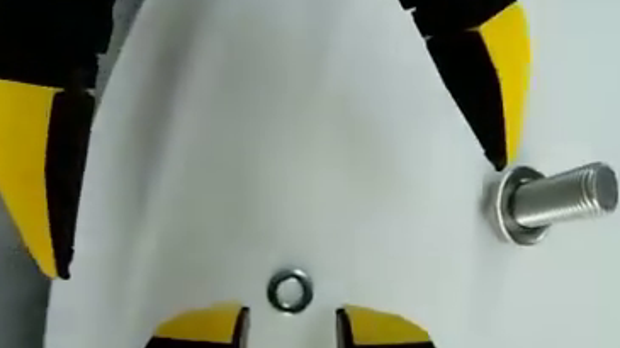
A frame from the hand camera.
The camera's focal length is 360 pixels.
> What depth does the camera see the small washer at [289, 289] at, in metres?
about 0.143 metres
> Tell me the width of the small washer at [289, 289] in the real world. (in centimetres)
about 1.8 centimetres
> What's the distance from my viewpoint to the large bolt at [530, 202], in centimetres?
about 11.7 centimetres
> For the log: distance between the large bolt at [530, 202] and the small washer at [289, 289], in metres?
about 0.106 metres
